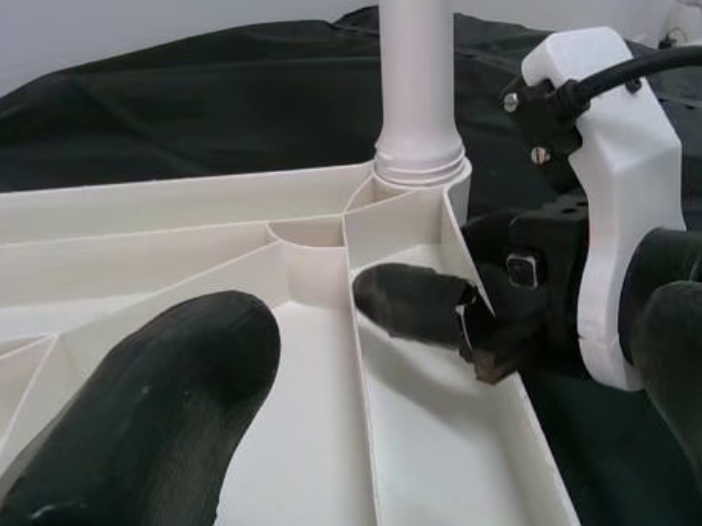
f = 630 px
In terms of depth, which comes first from the camera: the surface at [390, 75] or the surface at [149, 350]? Answer in a sentence.
Answer:
The surface at [149, 350] is the nearer one.
What's the camera's distance to the surface at [293, 189] in cm? Answer in a sentence.
Answer:
The camera is 32.1cm from the surface at [293, 189].
i need the depth for the surface at [638, 124]
Report lengths in cm. Answer in a sentence.
Answer:
The camera is 19.0cm from the surface at [638, 124].
what is distance between the surface at [638, 124] and the surface at [293, 189]
Report lengths in cm. Tell me briefly.
Answer:
~17.6cm
Is the separation between the surface at [388, 203] and the camera under 60cm?
Answer:
yes
What depth would a depth sensor at the camera report for the surface at [172, 347] in cm? Tell me briefly.
Answer:
7.7cm from the camera.
